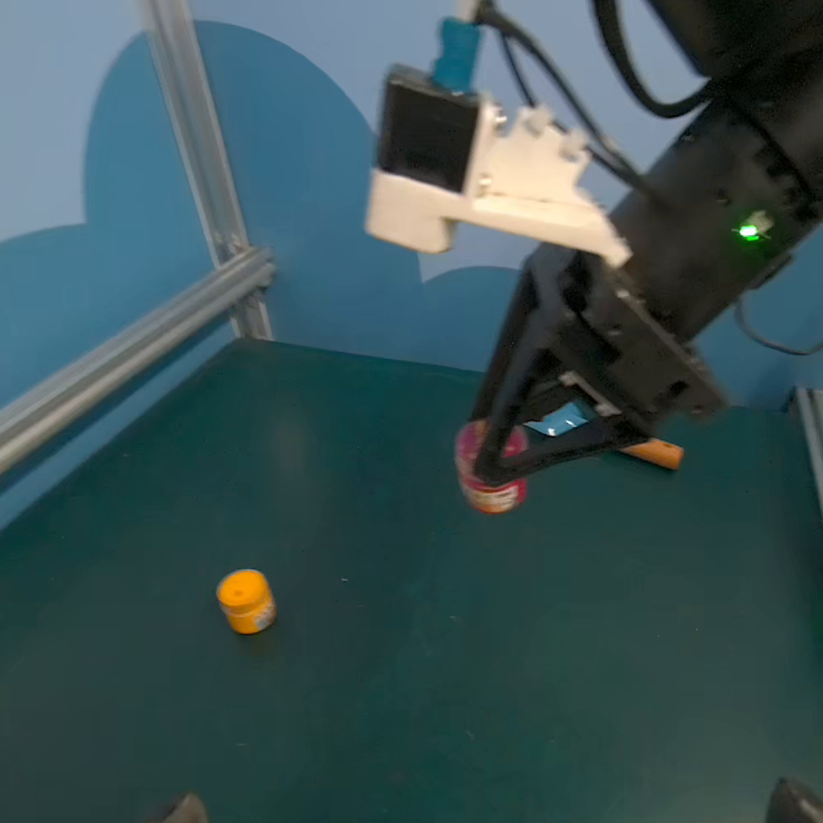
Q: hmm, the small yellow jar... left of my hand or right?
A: Pretty sure it's left.
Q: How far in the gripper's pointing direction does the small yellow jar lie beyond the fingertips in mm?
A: Something like 264 mm.
